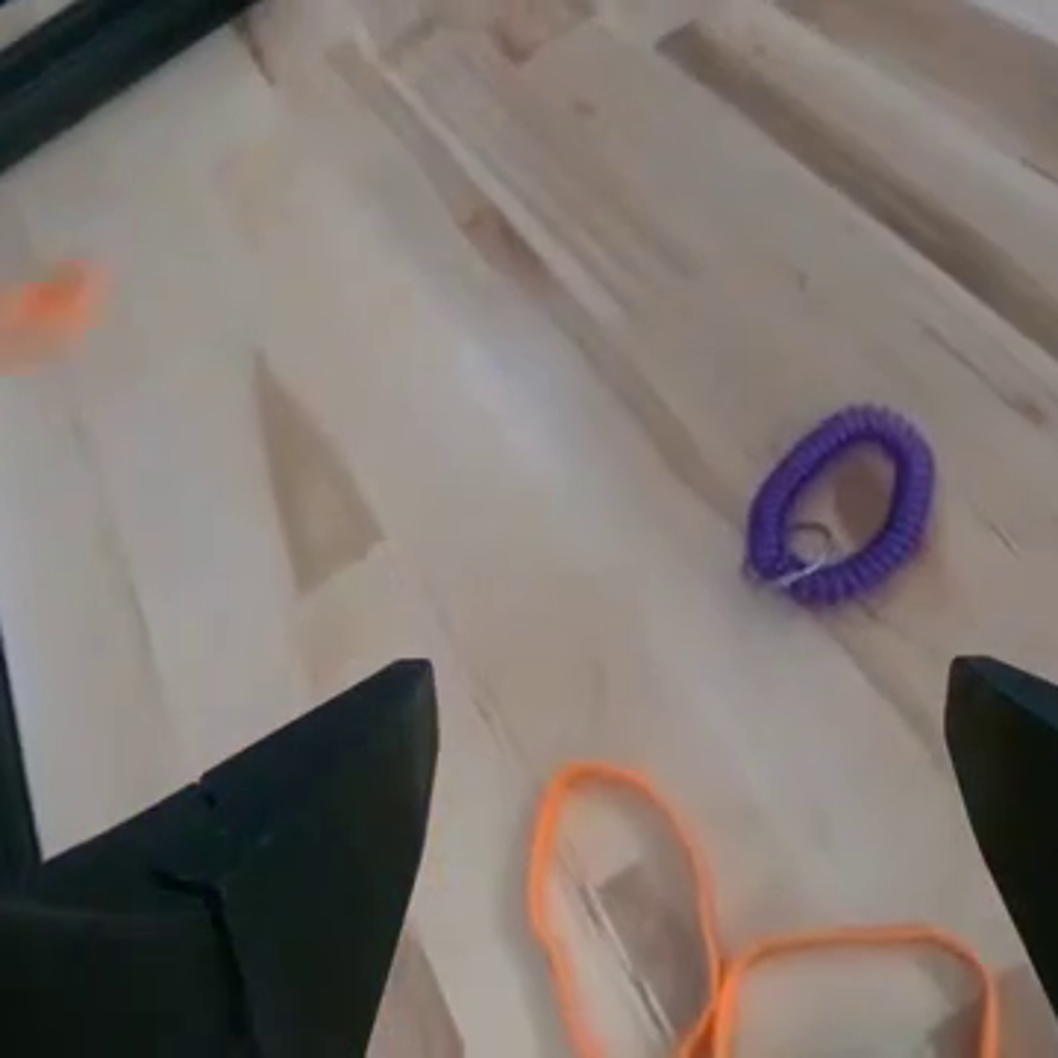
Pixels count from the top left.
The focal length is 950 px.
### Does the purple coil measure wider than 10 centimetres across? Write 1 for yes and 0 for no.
0

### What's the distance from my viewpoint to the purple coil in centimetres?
23.4 centimetres

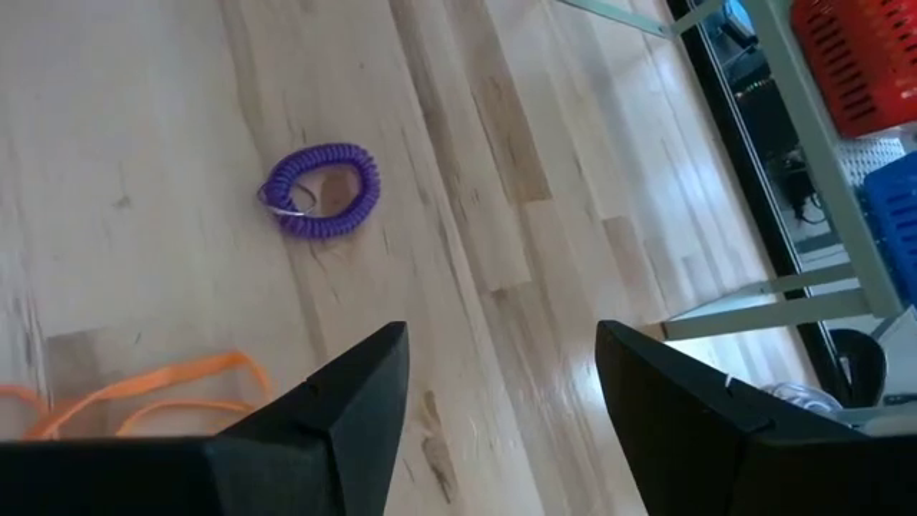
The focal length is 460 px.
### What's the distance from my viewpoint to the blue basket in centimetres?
23.7 centimetres

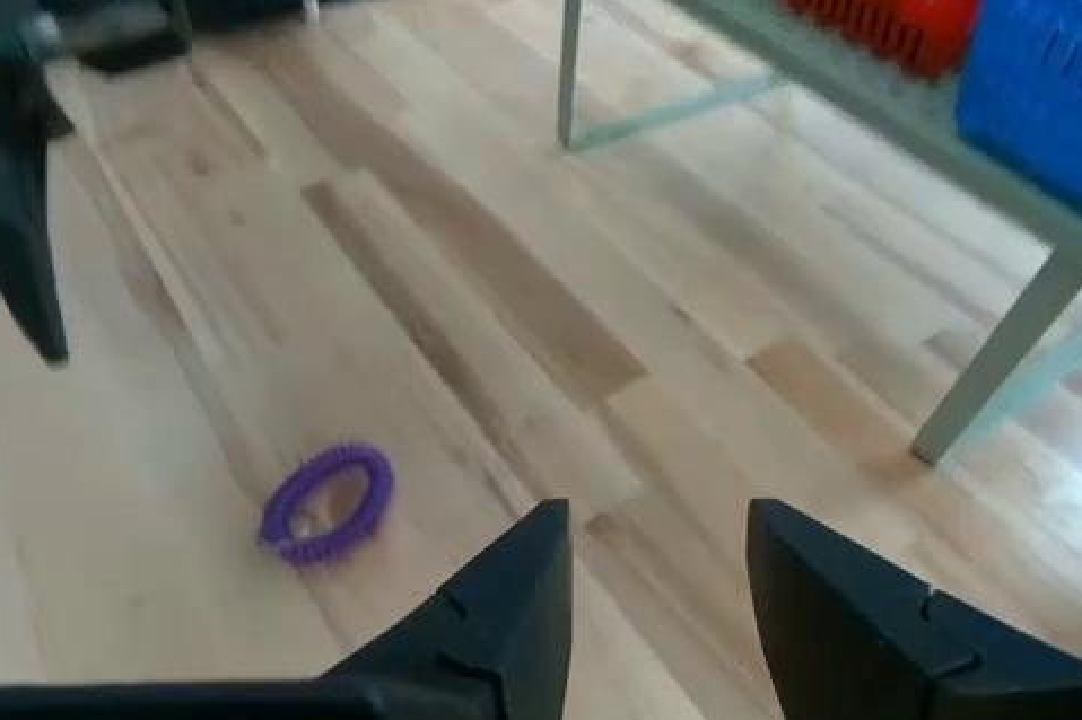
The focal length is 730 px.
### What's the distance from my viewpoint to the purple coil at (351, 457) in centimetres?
31.0 centimetres

